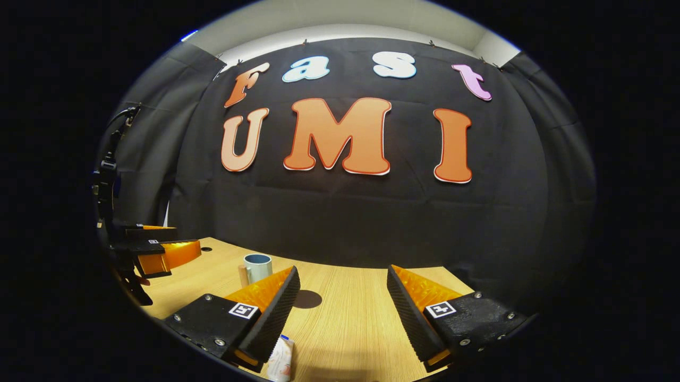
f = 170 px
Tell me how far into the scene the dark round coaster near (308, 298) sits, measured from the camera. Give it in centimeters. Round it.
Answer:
Approx. 33cm.
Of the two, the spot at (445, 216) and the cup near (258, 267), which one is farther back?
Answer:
The spot at (445, 216).
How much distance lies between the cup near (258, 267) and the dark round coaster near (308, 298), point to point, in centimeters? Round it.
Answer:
Approx. 14cm.
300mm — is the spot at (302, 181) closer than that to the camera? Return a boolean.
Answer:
False
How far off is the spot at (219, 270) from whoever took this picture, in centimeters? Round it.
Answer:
Approx. 36cm.
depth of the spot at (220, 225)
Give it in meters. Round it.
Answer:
Approx. 0.60m.
